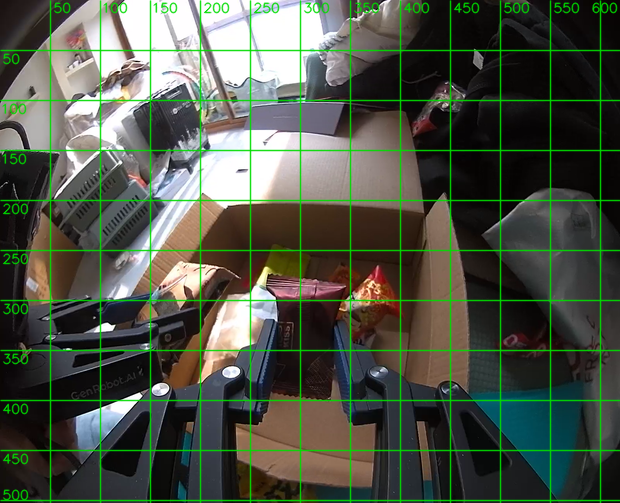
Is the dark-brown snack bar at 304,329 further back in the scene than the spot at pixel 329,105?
no
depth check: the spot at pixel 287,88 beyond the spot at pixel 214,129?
no
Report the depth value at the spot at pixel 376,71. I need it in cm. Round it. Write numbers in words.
thirty-four centimetres
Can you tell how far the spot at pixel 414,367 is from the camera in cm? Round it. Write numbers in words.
seventeen centimetres
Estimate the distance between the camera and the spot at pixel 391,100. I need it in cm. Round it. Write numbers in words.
thirty-eight centimetres
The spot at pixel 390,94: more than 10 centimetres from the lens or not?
yes
